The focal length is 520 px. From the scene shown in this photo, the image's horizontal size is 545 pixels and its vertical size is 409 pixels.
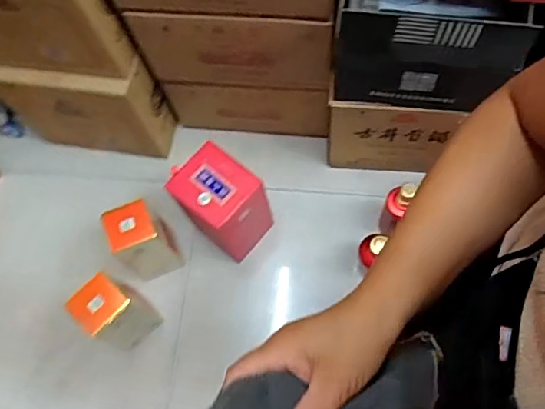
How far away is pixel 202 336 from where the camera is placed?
4.470ft

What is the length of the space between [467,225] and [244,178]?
78.9cm

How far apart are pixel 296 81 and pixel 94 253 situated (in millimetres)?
790

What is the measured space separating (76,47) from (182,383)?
82.2 centimetres

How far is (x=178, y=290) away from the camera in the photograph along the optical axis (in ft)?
4.45

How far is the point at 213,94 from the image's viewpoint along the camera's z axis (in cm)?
127.5

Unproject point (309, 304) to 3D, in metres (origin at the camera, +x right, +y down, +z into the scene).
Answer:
(0.091, 0.238, 1.245)

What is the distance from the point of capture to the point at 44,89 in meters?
1.20

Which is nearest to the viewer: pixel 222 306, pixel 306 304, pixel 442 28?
pixel 442 28

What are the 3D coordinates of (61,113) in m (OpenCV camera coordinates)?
(-0.509, -0.222, 1.312)

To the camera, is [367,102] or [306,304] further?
[306,304]

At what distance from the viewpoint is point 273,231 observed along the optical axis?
54.21 inches

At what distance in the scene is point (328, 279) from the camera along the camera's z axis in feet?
4.11

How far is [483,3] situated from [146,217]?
0.82 m

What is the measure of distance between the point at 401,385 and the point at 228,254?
1051 millimetres

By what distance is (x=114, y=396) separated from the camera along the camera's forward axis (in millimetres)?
1302

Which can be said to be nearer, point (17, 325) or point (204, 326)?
point (204, 326)

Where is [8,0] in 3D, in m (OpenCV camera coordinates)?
(-0.462, -0.359, 0.953)

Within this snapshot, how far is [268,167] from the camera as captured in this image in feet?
4.64

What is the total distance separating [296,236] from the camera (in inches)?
54.36

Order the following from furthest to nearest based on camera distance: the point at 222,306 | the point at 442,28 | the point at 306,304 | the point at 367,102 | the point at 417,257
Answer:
the point at 222,306, the point at 306,304, the point at 367,102, the point at 442,28, the point at 417,257

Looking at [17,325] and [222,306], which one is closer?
[222,306]

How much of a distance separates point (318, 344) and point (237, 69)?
3.027 ft
